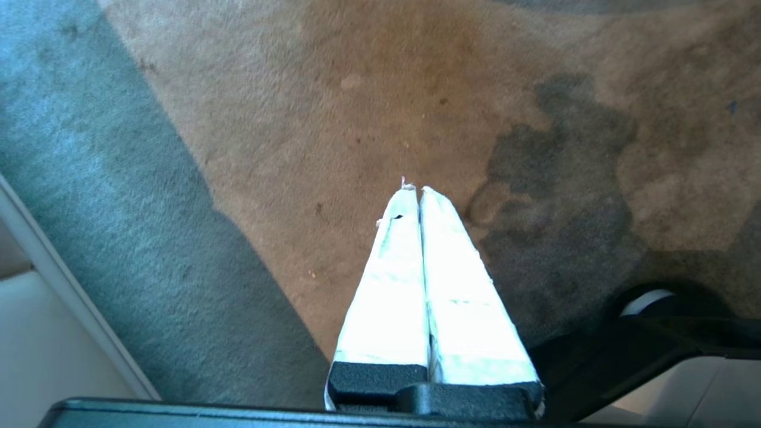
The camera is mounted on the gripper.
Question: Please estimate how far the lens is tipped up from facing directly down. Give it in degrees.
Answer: About 9°

